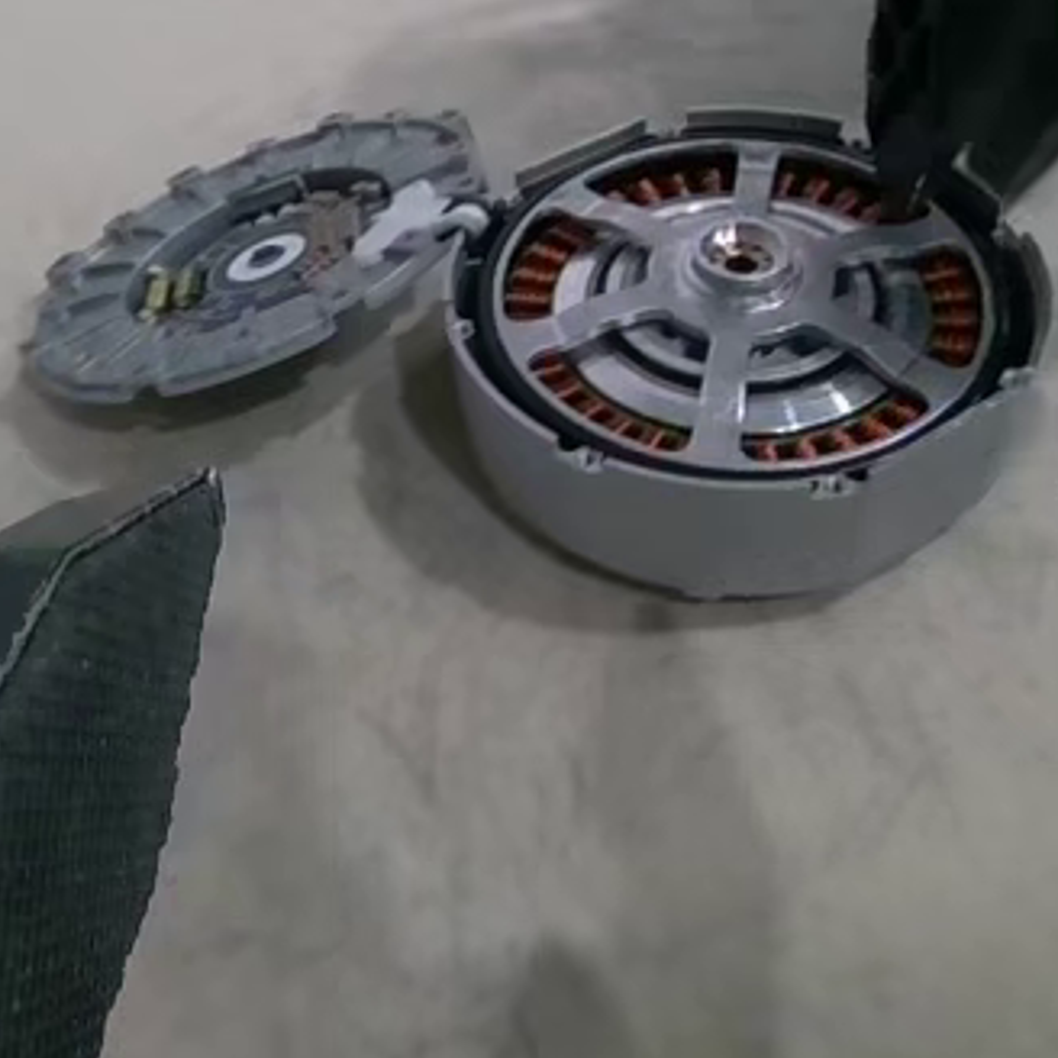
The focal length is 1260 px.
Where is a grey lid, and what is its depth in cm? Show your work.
Position in the image: (227, 279)
Endpoints: (22, 347), (477, 174)
Size in the image = √((477 - 22)² + (347 - 174)²) = 487 px
Real size ≈ 7.6 cm
Distance = focal length × real size / size in the image = 1260 × 7.6 / 487 = 19.7 cm
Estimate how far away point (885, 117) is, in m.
0.19
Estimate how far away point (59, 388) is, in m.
0.18
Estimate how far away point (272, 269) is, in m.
0.20
